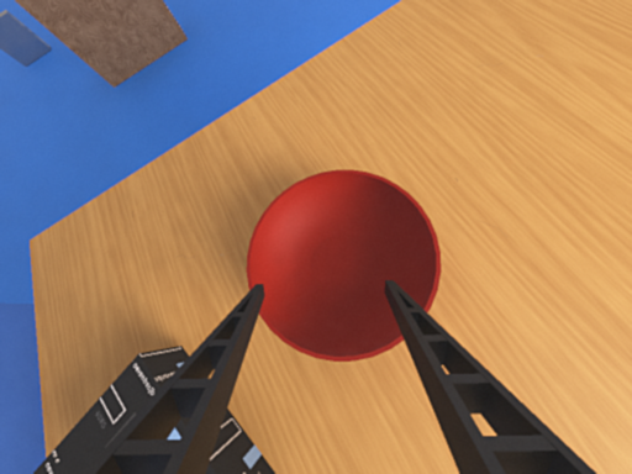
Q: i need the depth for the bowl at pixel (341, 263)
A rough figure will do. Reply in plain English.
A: Around 219 mm.
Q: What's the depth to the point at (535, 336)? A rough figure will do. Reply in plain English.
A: 177 mm.
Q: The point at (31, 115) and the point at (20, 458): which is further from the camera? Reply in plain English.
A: I think the point at (31, 115).
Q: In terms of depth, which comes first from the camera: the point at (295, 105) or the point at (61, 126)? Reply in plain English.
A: That's the point at (295, 105).
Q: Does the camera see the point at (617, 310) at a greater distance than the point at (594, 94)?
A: No
